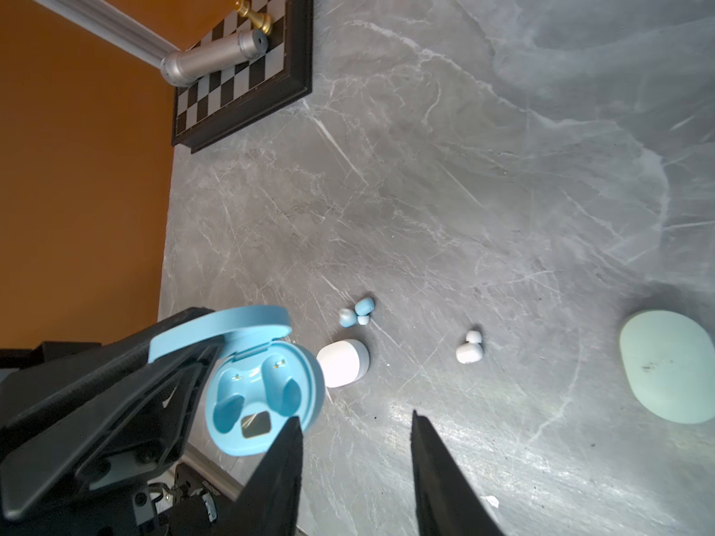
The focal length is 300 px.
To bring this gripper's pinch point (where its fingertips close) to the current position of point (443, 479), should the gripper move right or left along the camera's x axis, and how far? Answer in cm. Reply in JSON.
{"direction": "right", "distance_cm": 1.9}

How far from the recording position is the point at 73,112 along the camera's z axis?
54.7 cm

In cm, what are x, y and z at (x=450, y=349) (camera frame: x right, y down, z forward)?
(8.3, 6.8, 27.2)

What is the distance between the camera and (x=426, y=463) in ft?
0.26

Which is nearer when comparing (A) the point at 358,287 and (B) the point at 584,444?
(B) the point at 584,444

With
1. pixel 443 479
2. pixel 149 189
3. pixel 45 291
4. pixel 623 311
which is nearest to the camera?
pixel 443 479

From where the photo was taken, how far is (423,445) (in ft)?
0.27

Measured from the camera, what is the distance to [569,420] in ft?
0.72

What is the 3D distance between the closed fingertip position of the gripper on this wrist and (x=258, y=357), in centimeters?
6.1

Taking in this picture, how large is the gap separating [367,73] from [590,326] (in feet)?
1.06

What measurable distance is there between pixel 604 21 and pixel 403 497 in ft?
1.33

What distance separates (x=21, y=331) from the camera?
1.667ft

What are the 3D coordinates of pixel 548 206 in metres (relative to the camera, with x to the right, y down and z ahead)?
(0.150, -0.045, 0.235)

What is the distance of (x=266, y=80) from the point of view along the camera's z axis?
15.53 inches

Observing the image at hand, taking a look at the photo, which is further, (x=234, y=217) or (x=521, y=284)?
(x=234, y=217)

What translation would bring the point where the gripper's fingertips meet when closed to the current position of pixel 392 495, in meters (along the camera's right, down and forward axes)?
(0.034, 0.156, 0.199)

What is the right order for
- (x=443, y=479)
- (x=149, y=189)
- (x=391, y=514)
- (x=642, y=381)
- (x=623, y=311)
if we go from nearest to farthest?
(x=443, y=479)
(x=642, y=381)
(x=623, y=311)
(x=391, y=514)
(x=149, y=189)

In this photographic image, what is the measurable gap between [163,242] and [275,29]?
491 mm

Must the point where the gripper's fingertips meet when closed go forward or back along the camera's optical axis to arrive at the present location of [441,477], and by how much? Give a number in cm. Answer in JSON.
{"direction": "back", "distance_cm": 2.6}

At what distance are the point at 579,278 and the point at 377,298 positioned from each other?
174 millimetres

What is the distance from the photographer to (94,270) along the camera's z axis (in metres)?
0.58

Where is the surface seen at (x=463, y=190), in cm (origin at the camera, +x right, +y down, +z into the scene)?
(9.7, -6.6, 27.3)

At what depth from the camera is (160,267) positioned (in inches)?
26.21

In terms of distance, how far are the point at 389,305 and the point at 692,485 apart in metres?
0.23

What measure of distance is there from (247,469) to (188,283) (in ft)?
1.01

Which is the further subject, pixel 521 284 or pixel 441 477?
pixel 521 284

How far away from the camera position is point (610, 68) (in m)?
0.22
